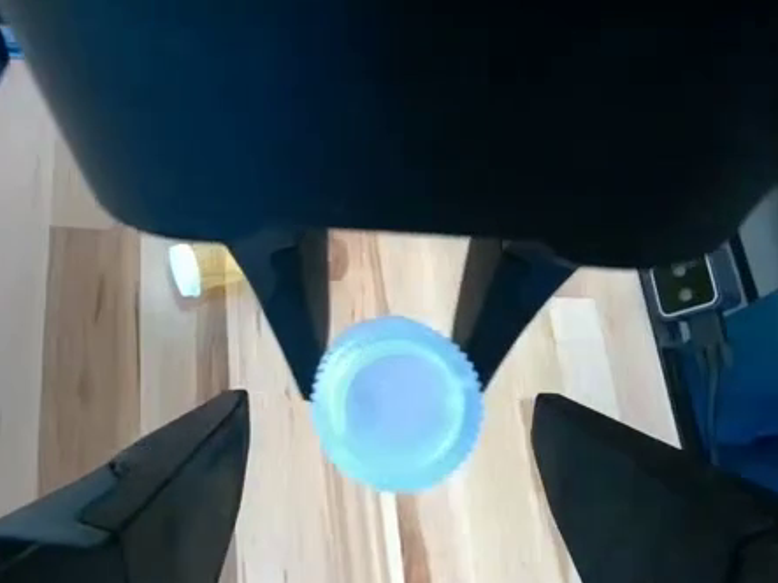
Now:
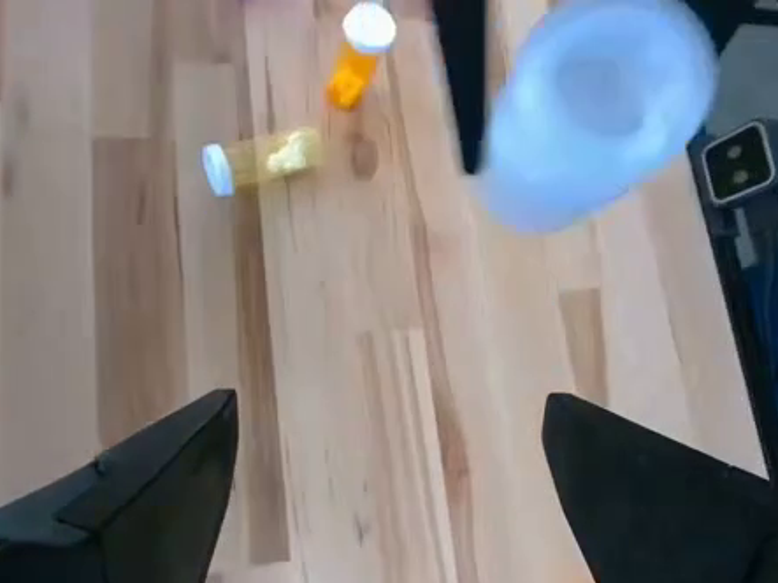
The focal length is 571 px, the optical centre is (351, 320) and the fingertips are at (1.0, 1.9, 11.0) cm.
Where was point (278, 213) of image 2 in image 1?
[245, 312]
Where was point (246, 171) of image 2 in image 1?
[215, 274]
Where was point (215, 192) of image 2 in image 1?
[181, 292]
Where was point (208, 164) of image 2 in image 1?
[175, 265]
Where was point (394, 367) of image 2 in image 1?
[363, 511]
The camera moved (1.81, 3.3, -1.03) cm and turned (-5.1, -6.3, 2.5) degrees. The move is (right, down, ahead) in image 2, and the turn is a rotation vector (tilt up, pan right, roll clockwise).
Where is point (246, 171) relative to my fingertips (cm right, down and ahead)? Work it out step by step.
Match in image 1: (215, 274)
Lens distortion: small
Corrected for the turn = (215, 274) rotated by (5.1, 6.3, -2.5) degrees = (276, 228)
Parallax in y = 228 − 171 = 57 px
Pixels from centre = 228 − 320 = -92 px
Depth = (focal length × move down − pixels from centre × move ahead) ÷ parallax = (571 × 3.3 − (-92) × (-1.03)) ÷ 57 = (1884.3 − 94.76) ÷ 57 = 1789.54 ÷ 57 = 31.4 cm
Right of the camera = (x − centre x) × depth ÷ focal length = (246 − 351) × 31.4 ÷ 571 = -5.8 cm
Down from the camera = (y − centre y) × depth ÷ focal length = (171 − 320) × 31.4 ÷ 571 = -8.2 cm
Offset = (right, down, depth) − fingertips = (-5.8, -8.2, 31.4) − (1.0, 1.9, 11.0) = (-6.8, -10.1, 20.4) cm
Would the fingertips close on that exact spot? no
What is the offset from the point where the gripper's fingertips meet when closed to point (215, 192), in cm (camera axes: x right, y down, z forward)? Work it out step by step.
Match in image 1: (181, 292)
Lens distortion: small
Corrected for the turn = (181, 292) rotated by (5.1, 6.3, -2.5) degrees = (244, 248)
Parallax in y = 248 − 192 = 56 px
Pixels from centre = 248 − 320 = -72 px
Depth = (focal length × move down − pixels from centre × move ahead) ÷ parallax = (571 × 3.3 − (-72) × (-1.03)) ÷ 56 = (1884.3 − 74.16) ÷ 56 = 1810.14 ÷ 56 = 32.3 cm
Right of the camera = (x − centre x) × depth ÷ focal length = (215 − 351) × 32.3 ÷ 571 = -7.7 cm
Down from the camera = (y − centre y) × depth ÷ focal length = (192 − 320) × 32.3 ÷ 571 = -7.2 cm
Offset = (right, down, depth) − fingertips = (-7.7, -7.2, 32.3) − (1.0, 1.9, 11.0) = (-8.7, -9.1, 21.3) cm
Would the fingertips close on that exact spot? no
